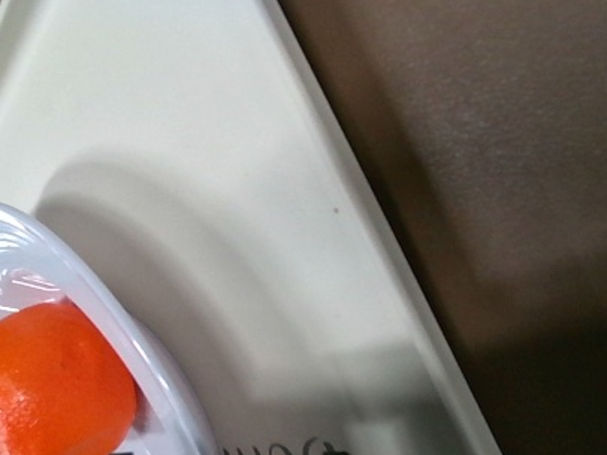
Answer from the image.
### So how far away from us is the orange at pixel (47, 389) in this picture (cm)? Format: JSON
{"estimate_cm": 20.1}

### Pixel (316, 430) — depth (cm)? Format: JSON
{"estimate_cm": 18.2}

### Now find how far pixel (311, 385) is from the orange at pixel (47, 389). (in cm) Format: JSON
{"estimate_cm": 10.0}

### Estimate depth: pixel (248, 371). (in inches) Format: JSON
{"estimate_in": 7.7}

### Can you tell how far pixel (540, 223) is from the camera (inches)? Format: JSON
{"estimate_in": 4.7}

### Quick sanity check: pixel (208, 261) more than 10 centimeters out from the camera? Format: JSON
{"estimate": true}

